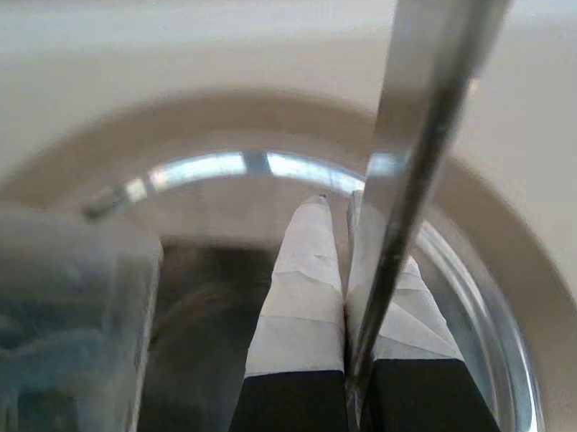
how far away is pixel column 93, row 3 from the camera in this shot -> 26.0 cm.
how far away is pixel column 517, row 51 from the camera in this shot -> 29.0 cm.
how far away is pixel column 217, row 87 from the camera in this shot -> 27.0 cm.
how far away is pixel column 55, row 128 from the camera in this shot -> 25.5 cm.
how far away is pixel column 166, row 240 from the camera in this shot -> 23.2 cm.
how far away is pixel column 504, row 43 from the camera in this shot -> 29.2 cm.
